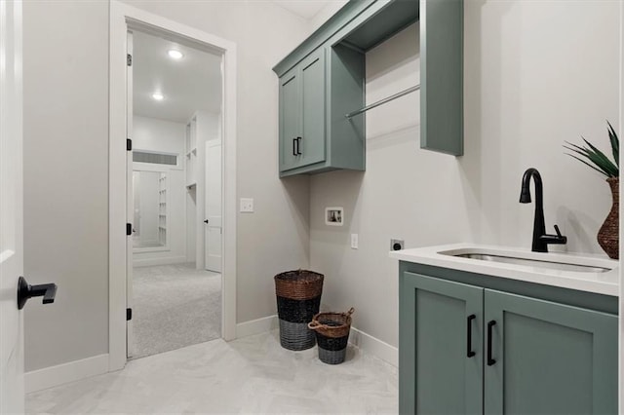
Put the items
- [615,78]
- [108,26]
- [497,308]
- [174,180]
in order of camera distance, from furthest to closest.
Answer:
1. [174,180]
2. [108,26]
3. [615,78]
4. [497,308]

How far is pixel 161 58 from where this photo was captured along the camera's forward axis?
12.5 feet

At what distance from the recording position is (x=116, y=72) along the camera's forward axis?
2.06m

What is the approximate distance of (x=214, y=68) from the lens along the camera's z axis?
4.06m

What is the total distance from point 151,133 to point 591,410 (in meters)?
6.86

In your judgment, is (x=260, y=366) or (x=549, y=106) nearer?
(x=549, y=106)

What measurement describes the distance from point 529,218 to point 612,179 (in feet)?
1.27

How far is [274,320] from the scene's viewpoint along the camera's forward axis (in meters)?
2.75

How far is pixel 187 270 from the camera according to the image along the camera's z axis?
555cm

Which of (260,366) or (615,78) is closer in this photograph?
(615,78)

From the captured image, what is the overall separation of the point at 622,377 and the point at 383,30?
7.01 feet

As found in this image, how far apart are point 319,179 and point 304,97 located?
0.74 metres

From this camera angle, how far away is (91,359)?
77.7 inches

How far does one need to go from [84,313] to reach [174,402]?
859mm

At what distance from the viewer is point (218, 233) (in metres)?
5.33

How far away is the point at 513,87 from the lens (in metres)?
1.50

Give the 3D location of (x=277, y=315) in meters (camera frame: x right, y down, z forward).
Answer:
(-0.31, 0.98, 2.78)

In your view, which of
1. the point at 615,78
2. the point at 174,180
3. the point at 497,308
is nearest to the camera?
the point at 497,308

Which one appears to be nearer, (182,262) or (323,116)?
(323,116)

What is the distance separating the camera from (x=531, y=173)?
4.23 feet

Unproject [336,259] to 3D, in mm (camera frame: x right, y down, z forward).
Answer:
(213, 448, 2627)

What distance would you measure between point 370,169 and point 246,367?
164cm

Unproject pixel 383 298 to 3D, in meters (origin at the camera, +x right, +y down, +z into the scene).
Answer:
(0.51, 0.65, 2.18)
